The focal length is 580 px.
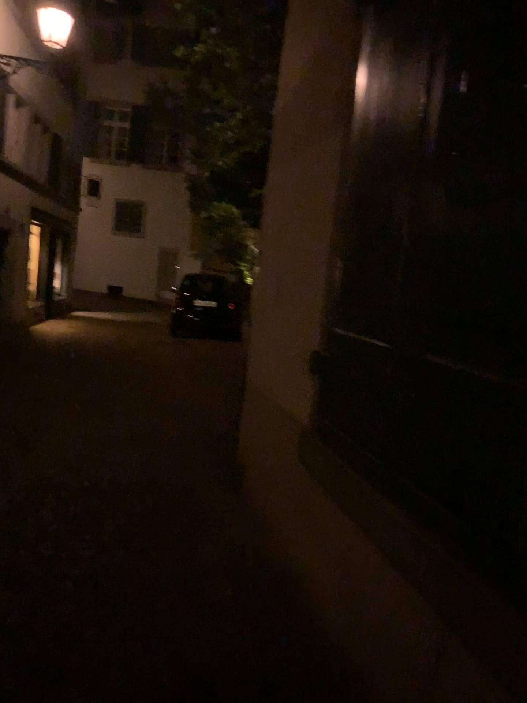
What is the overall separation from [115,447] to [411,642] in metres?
3.67

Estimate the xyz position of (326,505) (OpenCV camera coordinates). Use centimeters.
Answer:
(26, 65, 233)

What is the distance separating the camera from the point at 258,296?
3.43m

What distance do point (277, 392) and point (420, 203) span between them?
1.48m

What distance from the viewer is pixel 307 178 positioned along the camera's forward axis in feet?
9.76

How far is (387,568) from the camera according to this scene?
1.85m

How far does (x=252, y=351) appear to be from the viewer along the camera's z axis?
11.2ft

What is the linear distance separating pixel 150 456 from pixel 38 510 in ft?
4.39

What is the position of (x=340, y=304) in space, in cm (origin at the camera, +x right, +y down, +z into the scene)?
(33, -16, 246)

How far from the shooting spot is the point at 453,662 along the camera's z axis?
1455mm

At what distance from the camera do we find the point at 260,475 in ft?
10.6

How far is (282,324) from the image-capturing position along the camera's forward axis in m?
3.13

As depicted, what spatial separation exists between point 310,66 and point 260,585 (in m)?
2.62

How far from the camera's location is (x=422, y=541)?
162 cm

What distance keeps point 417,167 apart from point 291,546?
5.87 ft

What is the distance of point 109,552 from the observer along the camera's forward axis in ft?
10.3

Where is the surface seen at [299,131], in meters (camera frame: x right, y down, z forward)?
(0.19, -1.11, 3.07)
